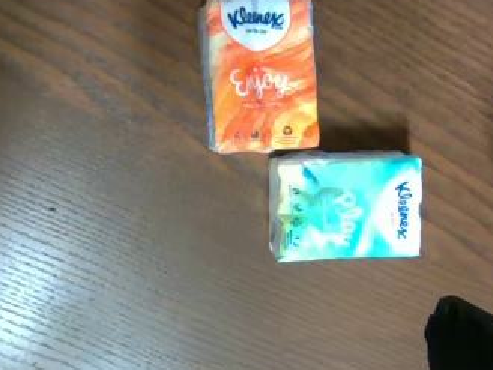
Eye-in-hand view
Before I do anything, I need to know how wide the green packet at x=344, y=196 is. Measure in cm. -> Roughly 5.1 centimeters.
